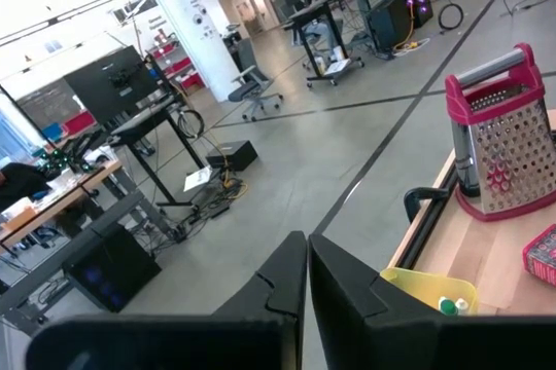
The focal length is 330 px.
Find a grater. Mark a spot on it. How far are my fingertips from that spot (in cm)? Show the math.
Where the fingertips would meet: at (306, 246), depth ~ 11.0 cm
Grater: at (512, 181), depth ~ 51.1 cm
Forward = object depth - fingertip depth = 51.1 - 11.0 = 40.1 cm
Right of the fingertips ~ 35.6 cm
Down from the fingertips ~ -3.0 cm
Straight-line distance = sqrt(forward**2 + right**2 + down**2) = sqrt(40.1**2 + 35.6**2 + (-3.0)**2) = 53.7 cm
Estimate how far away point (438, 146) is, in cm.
224.8
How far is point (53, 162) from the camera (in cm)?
279.6
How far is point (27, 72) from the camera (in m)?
4.403
